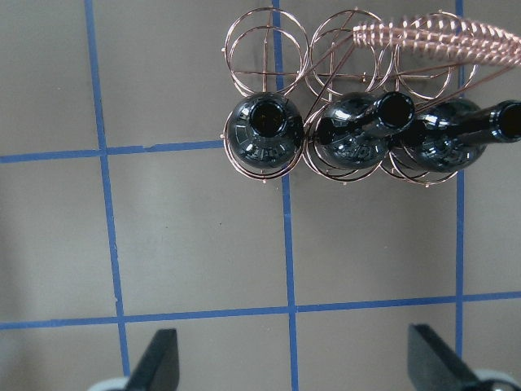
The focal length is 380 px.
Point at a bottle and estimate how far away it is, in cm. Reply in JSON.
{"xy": [264, 130], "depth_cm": 25.3}
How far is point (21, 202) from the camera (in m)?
0.518
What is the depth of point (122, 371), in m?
0.551
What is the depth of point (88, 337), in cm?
54.4
